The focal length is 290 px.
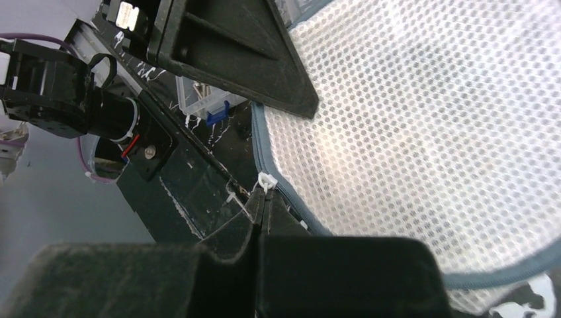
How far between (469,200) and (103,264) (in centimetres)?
14.2

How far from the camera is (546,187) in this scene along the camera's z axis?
0.384 ft

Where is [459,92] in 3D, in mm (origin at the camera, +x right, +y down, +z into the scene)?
(85, -33, 136)

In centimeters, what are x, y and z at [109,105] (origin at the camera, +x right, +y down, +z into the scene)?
(-21.6, -7.2, 35.9)

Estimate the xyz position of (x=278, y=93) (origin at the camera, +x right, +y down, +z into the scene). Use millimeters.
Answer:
(-1, -36, 149)

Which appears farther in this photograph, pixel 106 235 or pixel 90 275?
pixel 106 235

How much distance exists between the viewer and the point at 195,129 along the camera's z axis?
0.356 meters

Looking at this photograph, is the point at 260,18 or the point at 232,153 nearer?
the point at 260,18

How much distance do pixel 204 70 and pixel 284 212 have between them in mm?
78

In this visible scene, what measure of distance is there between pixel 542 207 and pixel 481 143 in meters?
0.034

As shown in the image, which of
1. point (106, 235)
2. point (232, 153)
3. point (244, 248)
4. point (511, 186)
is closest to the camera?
point (244, 248)

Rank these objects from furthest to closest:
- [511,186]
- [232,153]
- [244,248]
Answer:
[232,153]
[511,186]
[244,248]

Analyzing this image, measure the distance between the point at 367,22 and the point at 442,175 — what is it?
0.086 m

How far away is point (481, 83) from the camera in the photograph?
13.4 centimetres

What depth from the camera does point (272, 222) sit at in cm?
9.7

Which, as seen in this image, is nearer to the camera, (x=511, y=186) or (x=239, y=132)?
(x=511, y=186)

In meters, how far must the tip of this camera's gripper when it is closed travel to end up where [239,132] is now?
0.186

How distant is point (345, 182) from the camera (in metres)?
0.143

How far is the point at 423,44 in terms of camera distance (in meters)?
0.142

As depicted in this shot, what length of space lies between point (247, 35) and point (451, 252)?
5.44 inches

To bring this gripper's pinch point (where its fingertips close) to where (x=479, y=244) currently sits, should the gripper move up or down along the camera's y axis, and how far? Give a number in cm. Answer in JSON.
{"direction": "down", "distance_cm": 1.8}

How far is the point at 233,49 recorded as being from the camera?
0.454 feet

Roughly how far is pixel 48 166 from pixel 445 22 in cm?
62.9

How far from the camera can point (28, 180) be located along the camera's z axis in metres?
0.534

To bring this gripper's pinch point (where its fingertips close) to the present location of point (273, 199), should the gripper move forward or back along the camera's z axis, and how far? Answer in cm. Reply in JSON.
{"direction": "back", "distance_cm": 2.5}

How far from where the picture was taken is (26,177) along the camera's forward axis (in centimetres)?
54.1

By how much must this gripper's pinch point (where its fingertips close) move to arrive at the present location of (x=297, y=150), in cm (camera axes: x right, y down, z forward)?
(1.6, -2.3, 0.2)
